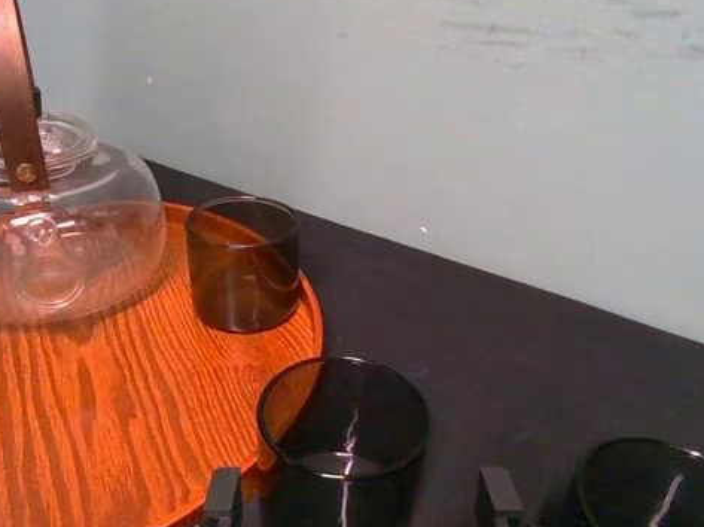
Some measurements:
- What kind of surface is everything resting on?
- A dark, flat tabletop
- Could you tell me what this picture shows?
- A clear glass teapot and a dark tinted glass sit on a round orange wooden tray, with two more dark glasses beside it on a black surface against a pale wall.
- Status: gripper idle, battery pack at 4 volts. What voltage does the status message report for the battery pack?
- The battery pack is at 4 volts.
- camera to the spot at pixel column 502, row 87 distance pls
- The depth of the spot at pixel column 502, row 87 is 391 millimeters.
- Which of the tray at column 39, row 435 and the spot at pixel column 67, row 27 is at the greater distance from the camera?
- Between the spot at pixel column 67, row 27 and the tray at column 39, row 435, the one that lies farther from the camera is the spot at pixel column 67, row 27.
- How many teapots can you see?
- There is one teapot.
- Going by depth from the camera, is the spot at pixel column 631, row 176 the nearer one relative to the spot at pixel column 314, row 407?
- No.
